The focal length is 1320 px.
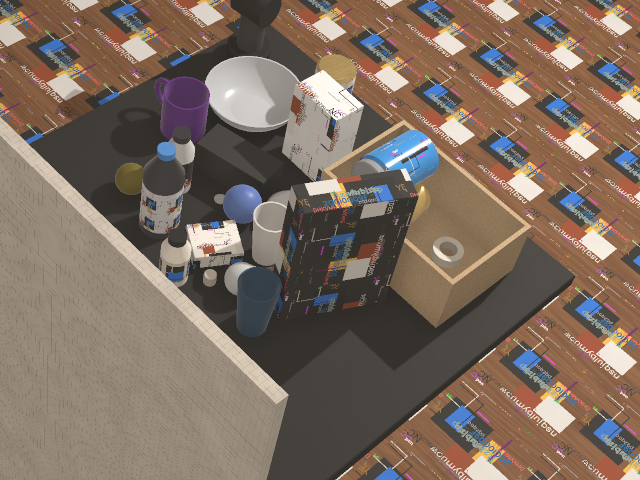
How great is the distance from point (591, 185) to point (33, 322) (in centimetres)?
183.4

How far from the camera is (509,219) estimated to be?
7.298 feet

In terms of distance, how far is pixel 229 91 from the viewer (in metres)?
2.446

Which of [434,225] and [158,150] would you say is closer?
[158,150]

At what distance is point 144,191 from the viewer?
2.146m

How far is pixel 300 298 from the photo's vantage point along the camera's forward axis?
83.35 inches

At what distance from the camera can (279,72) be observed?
245.5 centimetres

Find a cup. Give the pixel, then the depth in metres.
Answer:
(256, 299), 2.124 metres

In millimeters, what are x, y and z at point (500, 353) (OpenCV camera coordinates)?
(413, 259, 3022)

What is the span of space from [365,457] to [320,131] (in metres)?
0.843

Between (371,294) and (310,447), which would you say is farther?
(371,294)

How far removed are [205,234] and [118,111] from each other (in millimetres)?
336

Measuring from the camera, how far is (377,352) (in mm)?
2142

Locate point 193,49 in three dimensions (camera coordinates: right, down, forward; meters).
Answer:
(-0.334, -0.502, 3.486)

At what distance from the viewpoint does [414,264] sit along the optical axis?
214.9 centimetres

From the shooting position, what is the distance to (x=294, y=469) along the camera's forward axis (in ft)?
6.508

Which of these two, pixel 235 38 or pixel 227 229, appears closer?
pixel 227 229

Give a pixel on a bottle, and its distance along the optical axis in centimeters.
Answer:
(162, 193), 212.5 centimeters

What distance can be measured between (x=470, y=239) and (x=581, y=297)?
3.044ft
